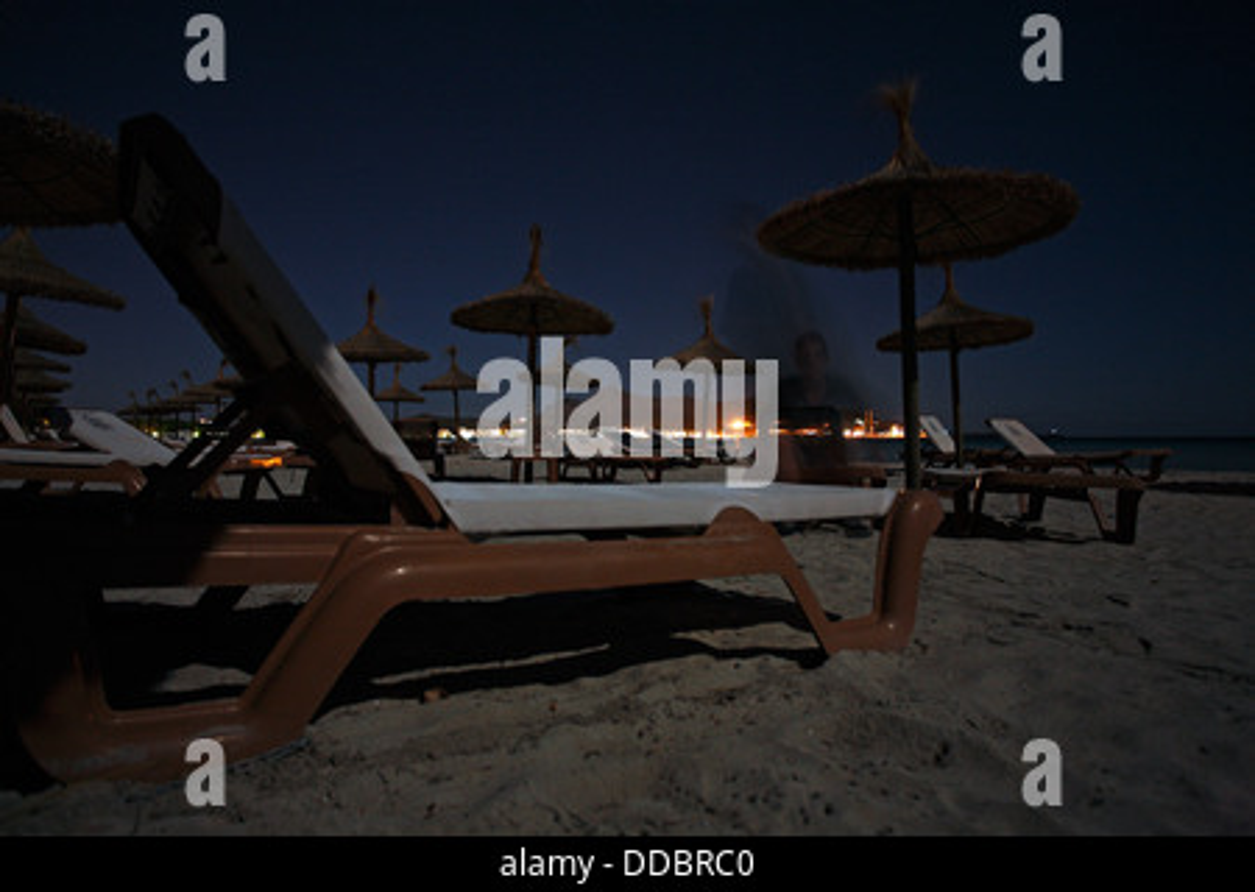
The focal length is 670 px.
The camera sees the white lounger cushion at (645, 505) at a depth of 162.9 cm.
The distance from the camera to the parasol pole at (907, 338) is 390.0 cm.
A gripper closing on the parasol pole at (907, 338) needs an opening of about 8.2 cm.
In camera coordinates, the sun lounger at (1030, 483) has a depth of 355.9 cm.
